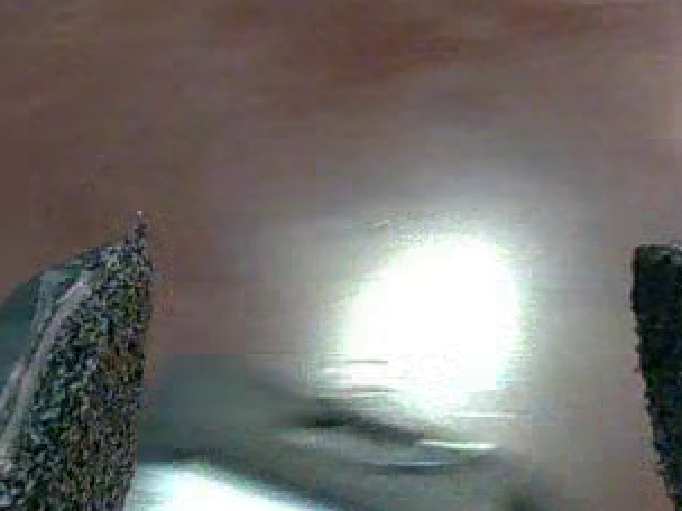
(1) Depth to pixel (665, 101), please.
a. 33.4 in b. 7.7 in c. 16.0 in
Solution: b
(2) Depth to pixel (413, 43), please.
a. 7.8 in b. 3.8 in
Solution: a
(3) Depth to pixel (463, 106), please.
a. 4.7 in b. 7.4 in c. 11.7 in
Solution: b
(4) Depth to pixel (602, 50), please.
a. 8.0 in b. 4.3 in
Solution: a
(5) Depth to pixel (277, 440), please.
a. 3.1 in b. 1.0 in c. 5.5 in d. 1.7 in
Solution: c
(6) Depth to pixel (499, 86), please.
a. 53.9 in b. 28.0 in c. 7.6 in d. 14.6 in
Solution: c
